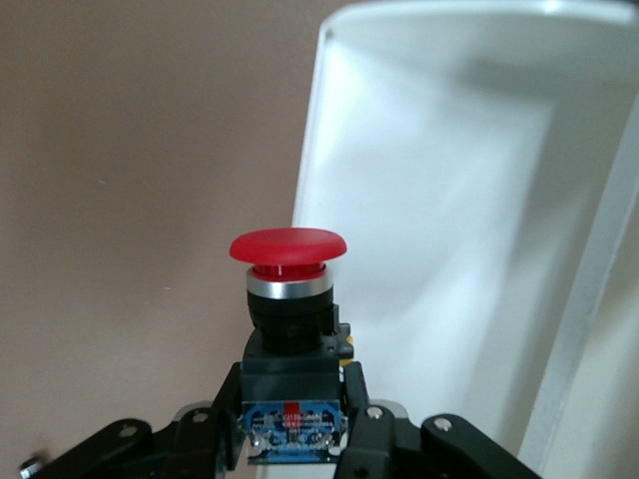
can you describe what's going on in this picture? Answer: a black gripper with a push button and a small blue circuit board mounted on it reaches in from the bottom of the frame. behind it there's a large white curved object on the right and a plain brownish surface on the left. the view is a bit blurry and nothing seems to be held.
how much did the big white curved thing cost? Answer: i can't tell its price from a photo.
distance from the red cap at <287, 246> to the surface at <289, 26>? Answer: 0.254 metres
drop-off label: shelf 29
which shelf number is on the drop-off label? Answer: shelf 29
Is the surface at <352, 328> or the red cap at <287, 246> the nearer one? Answer: The red cap at <287, 246>
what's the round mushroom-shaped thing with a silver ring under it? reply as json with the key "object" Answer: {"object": "push button"}
Could you work out the distance between the surface at <352, 328> and the surface at <179, 172>? Answer: 0.200 metres
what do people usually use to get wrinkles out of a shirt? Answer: an iron or a steamer
